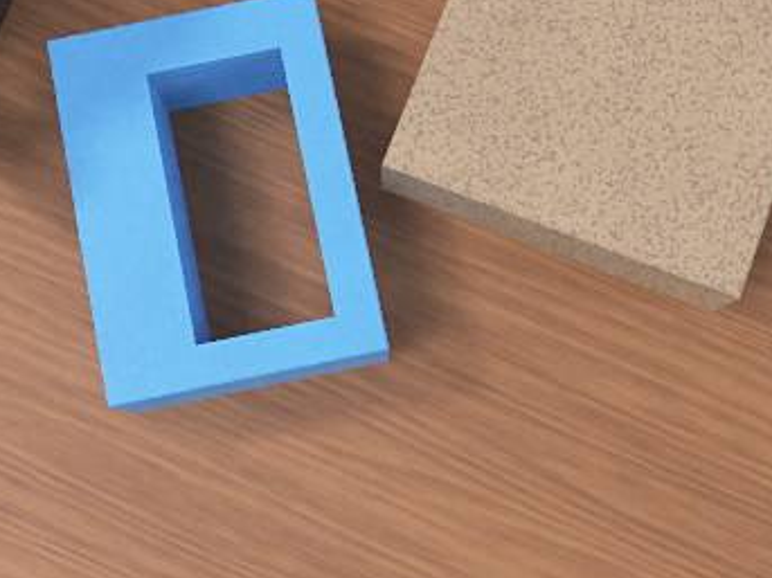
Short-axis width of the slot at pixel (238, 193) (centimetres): 3 centimeters
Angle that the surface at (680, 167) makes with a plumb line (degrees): 90 degrees
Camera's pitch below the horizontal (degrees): 81 degrees
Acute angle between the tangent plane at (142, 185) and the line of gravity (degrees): 90 degrees
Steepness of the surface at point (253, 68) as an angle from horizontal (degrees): 90 degrees
